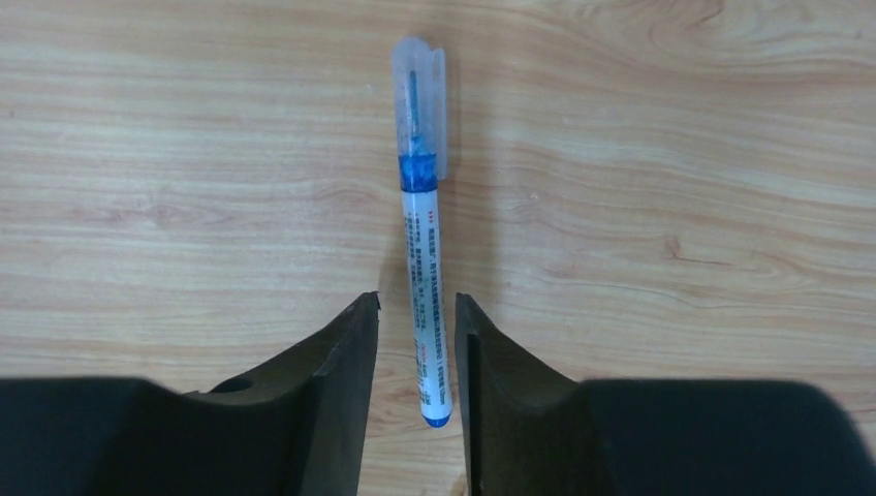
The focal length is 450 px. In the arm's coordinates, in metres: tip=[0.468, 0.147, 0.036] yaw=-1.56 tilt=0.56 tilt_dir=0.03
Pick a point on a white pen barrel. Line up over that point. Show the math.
White pen barrel: at (420, 202)
Where the gripper would land: (416, 303)
Error right in the image ≈ 0.002 m
Error up in the image ≈ 0.035 m
Image right, in the arm's axes = (cos(yaw), sin(yaw)) = (cos(-1.56), sin(-1.56)) = (0.011, -1.000)
Image up, in the arm's axes = (-sin(yaw), cos(yaw)) = (1.000, 0.011)
Move = error right × image right + error up × image up = 0.002 × (0.011, -1.000) + 0.035 × (1.000, 0.011) = (0.035, -0.002) m
Target = tip + move = (0.468, 0.147) + (0.035, -0.002) = (0.503, 0.145) m
Length of the move = √(0.035² + (-0.002)²) = 0.035 m
Lined up before moving (within 0.02 m)? 0.035 ≥ 0.02, so no
